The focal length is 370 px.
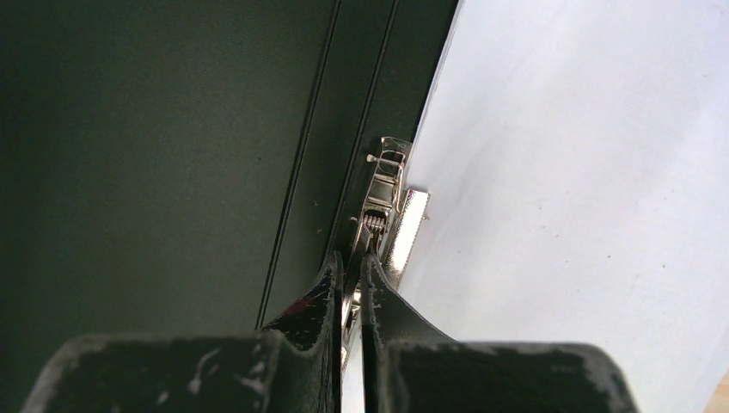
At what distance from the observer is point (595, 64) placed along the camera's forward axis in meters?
0.170

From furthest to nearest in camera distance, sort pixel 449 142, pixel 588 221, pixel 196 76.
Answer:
pixel 588 221 > pixel 449 142 > pixel 196 76

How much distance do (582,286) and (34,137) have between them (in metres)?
0.265

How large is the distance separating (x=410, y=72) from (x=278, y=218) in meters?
0.085

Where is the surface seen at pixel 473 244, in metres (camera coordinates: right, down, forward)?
(0.054, 0.018, 0.185)

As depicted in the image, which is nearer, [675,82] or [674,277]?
[675,82]

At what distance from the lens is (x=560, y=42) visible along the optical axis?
166 millimetres

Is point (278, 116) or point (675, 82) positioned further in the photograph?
point (675, 82)

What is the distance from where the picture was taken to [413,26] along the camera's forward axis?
0.152 meters

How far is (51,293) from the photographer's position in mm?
162

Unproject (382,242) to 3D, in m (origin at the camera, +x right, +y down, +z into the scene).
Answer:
(0.008, 0.015, 0.172)

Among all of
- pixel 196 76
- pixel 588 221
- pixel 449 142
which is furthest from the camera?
pixel 588 221

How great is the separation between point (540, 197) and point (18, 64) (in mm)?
229

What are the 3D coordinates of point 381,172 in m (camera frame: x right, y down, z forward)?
(0.007, -0.016, 0.165)

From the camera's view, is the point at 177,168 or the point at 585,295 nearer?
the point at 177,168

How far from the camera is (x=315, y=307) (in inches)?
3.56

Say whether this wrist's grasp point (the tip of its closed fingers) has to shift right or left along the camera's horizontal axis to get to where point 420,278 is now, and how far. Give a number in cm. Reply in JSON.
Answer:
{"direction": "right", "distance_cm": 3.2}

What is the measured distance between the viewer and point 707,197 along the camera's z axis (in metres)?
0.193

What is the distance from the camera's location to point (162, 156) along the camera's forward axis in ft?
0.500

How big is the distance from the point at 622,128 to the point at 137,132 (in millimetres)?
220

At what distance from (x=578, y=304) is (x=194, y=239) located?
7.87 inches

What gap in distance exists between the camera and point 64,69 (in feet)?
0.466

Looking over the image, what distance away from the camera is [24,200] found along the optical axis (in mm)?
151

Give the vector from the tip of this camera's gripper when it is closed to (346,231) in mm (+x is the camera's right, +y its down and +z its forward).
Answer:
(-5, -10, 20)

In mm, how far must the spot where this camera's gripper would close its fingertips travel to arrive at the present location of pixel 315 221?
29

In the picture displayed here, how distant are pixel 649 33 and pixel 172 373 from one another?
0.729 feet

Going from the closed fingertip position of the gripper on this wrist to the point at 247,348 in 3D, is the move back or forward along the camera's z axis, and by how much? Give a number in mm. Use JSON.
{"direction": "back", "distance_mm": 116}
